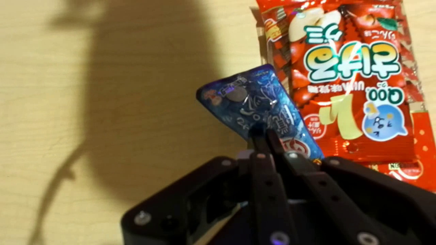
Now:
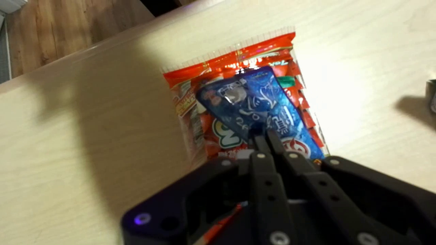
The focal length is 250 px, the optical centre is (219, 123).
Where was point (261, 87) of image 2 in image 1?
moved
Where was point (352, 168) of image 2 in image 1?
on the gripper
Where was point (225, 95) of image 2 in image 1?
moved
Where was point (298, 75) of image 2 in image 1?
[405, 27]
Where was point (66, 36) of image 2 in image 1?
out of view
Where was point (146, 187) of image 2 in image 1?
[202, 113]
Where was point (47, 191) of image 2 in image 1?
[76, 96]
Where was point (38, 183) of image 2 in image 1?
[65, 85]
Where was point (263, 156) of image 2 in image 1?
on the gripper
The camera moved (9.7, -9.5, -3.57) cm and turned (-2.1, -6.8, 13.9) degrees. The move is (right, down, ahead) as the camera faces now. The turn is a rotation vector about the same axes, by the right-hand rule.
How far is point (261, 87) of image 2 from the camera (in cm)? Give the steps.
In image 1: it moved, so can't triangulate
Estimated depth ≈ 16.8 cm
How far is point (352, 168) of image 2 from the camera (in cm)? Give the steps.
In image 1: it moves with the camera, so can't triangulate
Estimated depth ≈ 11.6 cm
